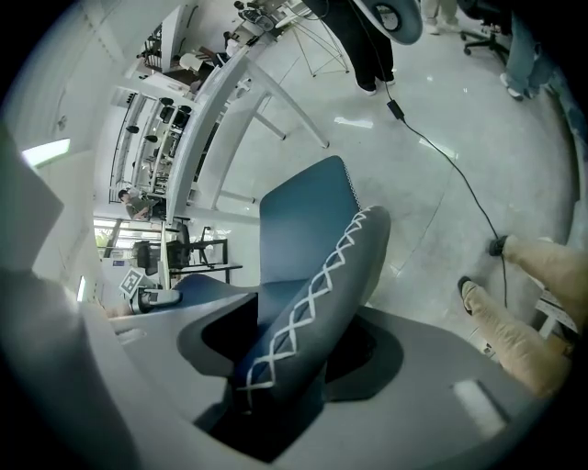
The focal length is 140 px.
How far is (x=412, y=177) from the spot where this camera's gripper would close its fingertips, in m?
0.877

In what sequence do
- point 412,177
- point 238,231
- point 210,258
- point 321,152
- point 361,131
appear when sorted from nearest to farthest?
point 412,177 → point 361,131 → point 321,152 → point 238,231 → point 210,258

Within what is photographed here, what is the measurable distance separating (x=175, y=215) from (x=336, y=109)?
126.6 cm

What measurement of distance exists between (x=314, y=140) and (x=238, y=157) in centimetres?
115.3

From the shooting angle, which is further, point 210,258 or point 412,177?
point 210,258

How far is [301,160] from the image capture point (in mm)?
1013

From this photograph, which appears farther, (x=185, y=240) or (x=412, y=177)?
(x=185, y=240)

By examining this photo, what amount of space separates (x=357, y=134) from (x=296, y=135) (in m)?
0.542

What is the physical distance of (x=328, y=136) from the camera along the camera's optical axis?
87.3 cm

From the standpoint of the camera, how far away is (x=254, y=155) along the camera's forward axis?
1.412 m

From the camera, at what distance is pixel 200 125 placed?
0.371 metres

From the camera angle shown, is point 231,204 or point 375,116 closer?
point 375,116

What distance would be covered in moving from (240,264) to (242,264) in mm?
42

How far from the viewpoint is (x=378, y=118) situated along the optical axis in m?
0.654

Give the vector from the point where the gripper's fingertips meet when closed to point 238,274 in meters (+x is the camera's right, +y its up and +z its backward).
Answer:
(-0.592, -0.393, -1.385)

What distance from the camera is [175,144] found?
236.0cm

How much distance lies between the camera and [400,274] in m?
0.605

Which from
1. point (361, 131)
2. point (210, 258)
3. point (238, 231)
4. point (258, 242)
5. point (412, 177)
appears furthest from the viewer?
point (210, 258)

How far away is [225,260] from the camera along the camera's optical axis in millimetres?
1630

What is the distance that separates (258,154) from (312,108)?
0.711 metres

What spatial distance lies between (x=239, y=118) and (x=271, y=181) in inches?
26.02

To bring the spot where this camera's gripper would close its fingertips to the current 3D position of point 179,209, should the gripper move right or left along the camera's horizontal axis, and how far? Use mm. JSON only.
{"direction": "left", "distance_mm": 479}

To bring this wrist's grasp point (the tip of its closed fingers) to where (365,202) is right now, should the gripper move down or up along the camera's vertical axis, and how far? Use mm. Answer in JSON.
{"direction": "up", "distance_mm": 240}

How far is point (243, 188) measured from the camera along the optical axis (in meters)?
1.485

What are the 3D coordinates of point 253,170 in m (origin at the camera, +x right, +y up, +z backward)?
(-0.413, 0.701, -1.401)

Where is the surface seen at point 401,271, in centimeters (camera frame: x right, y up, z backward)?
(57.7, -19.0, -60.1)

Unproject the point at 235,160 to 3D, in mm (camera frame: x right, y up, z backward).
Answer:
(-749, 1009, -1673)
